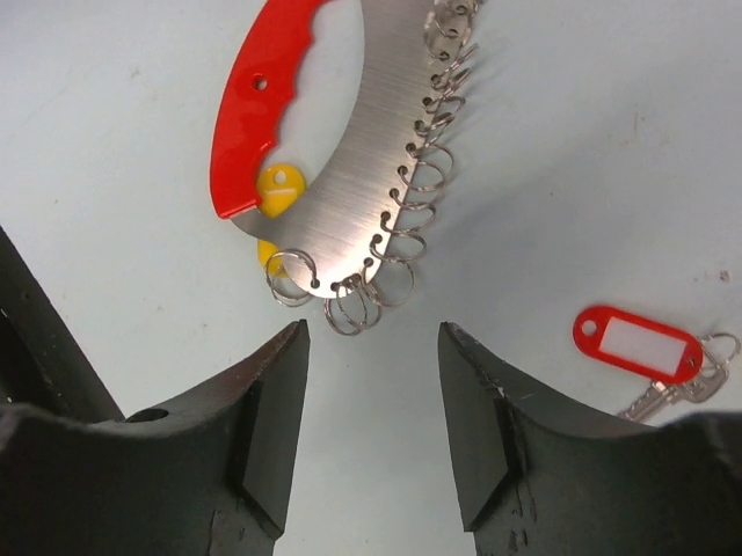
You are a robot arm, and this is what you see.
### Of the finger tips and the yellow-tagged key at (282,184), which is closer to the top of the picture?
The yellow-tagged key at (282,184).

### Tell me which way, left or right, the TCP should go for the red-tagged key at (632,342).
Right.

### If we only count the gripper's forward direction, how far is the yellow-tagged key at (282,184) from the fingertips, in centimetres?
7.3 centimetres.

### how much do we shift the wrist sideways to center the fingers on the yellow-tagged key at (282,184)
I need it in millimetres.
Left: 39 millimetres.

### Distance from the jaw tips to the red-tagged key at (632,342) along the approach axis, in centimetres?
1.3 centimetres.

